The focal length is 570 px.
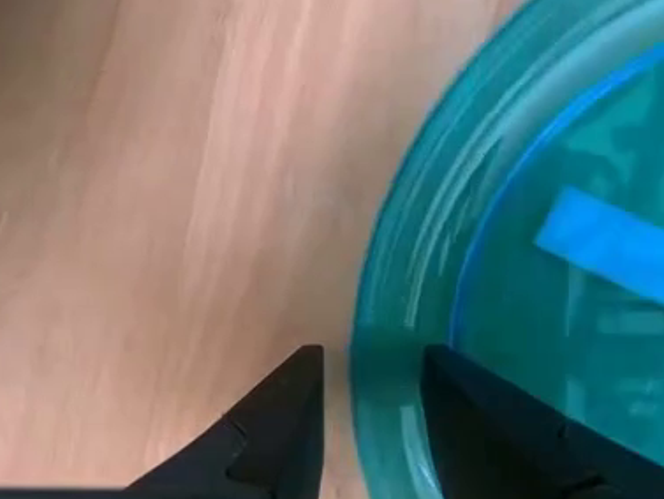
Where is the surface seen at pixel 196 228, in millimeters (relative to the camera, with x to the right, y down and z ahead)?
(-25, -4, 103)

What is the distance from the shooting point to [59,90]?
0.101m

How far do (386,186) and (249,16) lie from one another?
0.038 m

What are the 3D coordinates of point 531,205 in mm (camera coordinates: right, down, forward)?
(36, -8, 106)

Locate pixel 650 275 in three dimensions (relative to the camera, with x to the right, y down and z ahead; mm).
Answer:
(59, 5, 106)

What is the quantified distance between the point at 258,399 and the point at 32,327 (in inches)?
2.11

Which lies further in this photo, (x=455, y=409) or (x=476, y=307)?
(x=476, y=307)

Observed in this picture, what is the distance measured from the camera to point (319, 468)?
93 mm

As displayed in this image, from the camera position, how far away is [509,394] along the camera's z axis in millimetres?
82

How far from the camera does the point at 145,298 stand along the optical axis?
0.341ft

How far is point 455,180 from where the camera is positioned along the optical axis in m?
0.106

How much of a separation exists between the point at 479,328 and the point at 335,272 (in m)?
0.030

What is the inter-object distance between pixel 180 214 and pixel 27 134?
31 millimetres

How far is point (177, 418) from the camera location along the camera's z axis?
106mm

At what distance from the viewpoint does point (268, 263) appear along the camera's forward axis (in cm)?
10.3

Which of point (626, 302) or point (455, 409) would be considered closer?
point (455, 409)

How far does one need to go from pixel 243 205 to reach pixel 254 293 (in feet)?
0.052

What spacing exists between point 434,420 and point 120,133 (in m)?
0.074

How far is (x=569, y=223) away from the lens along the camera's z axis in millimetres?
106

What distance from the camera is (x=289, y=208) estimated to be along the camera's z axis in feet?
0.337
